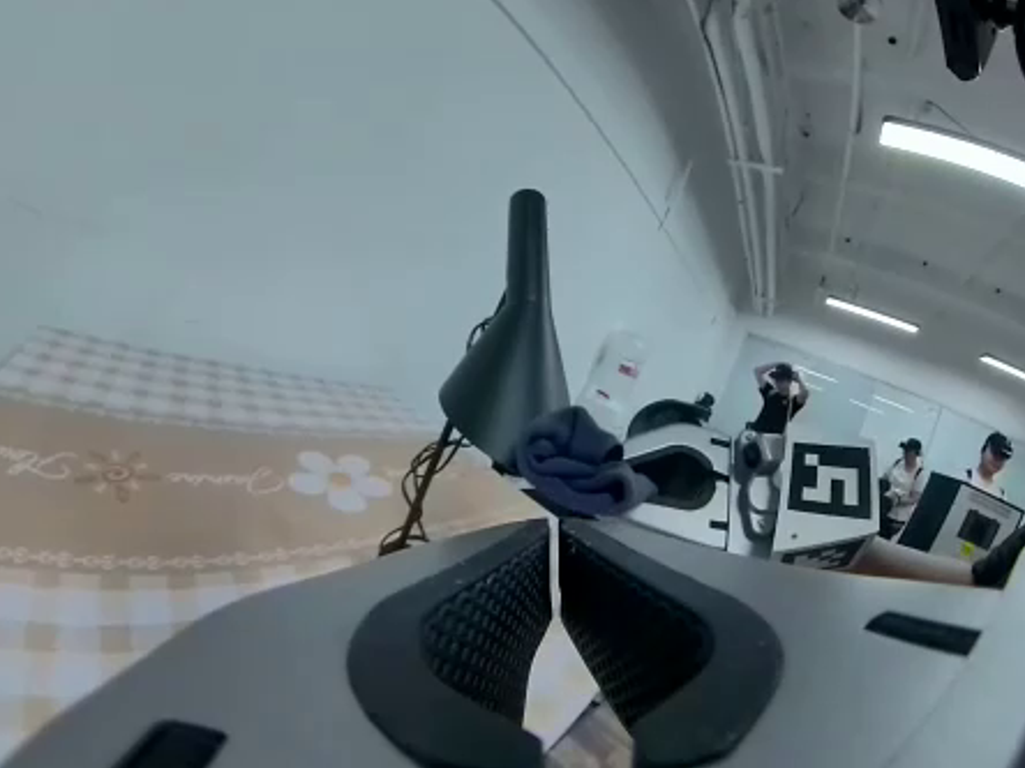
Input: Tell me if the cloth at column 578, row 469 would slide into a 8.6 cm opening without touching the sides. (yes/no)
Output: yes
